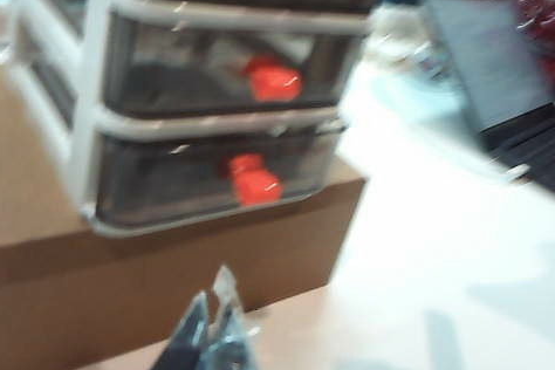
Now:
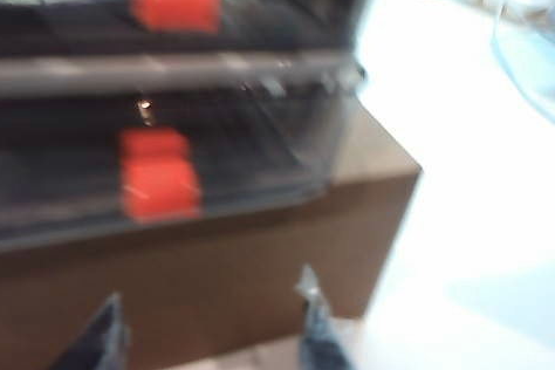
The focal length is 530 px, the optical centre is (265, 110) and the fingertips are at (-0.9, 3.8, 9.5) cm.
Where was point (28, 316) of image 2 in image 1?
[151, 279]
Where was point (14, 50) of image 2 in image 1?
[187, 112]
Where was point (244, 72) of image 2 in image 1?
[287, 121]
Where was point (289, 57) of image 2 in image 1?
[308, 113]
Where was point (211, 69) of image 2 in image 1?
[273, 120]
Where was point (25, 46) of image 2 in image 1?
[192, 109]
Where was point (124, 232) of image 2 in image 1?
[221, 217]
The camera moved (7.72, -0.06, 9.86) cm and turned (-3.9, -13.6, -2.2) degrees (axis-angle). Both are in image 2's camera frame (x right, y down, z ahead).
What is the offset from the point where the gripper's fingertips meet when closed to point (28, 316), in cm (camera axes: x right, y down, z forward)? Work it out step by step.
Same point in image 1: (151, 279)
Lens distortion: small
With the camera's turn undone = (151, 279) rotated by (3.9, 13.6, 2.2) degrees = (274, 235)
Shift in x = 274 − 28 = 246 px
Pixels from centre = 274 − 265 = 9 px
Depth = (focal length × move right − pixels from centre × move ahead) / shift = (530 × 7.72 − 9 × 9.86) / 246 = (4091.6 − 88.74) / 246 = 4002.86 / 246 = 16.3 cm
Right of the camera = (x − centre x) × depth / focal length = (28 − 265) × 16.3 / 530 = -7.3 cm
Down from the camera = (y − centre y) × depth / focal length = (316 − 110) × 16.3 / 530 = 6.3 cm
From the fingertips = (right, down, depth) − fingertips = (-7.3, 6.3, 16.3) − (-0.9, 3.8, 9.5) = (-6.4, 2.5, 6.8) cm
Between the fingers? no
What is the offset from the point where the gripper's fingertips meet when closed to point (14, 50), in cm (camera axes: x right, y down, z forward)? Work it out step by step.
Same point in image 1: (187, 112)
Lens distortion: small
With the camera's turn undone = (187, 112) rotated by (3.9, 13.6, 2.2) degrees = (314, 75)
Shift in x = 314 − 14 = 300 px
Pixels from centre = 314 − 265 = 49 px
Depth = (focal length × move right − pixels from centre × move ahead) / shift = (530 × 7.72 − 49 × 9.86) / 300 = (4091.6 − 483.14) / 300 = 3608.46 / 300 = 12.0 cm
Right of the camera = (x − centre x) × depth / focal length = (14 − 265) × 12.0 / 530 = -5.7 cm
Down from the camera = (y − centre y) × depth / focal length = (50 − 110) × 12.0 / 530 = -1.4 cm
From the fingertips = (right, down, depth) − fingertips = (-5.7, -1.4, 12.0) − (-0.9, 3.8, 9.5) = (-4.8, -5.2, 2.5) cm
Between the fingers? no
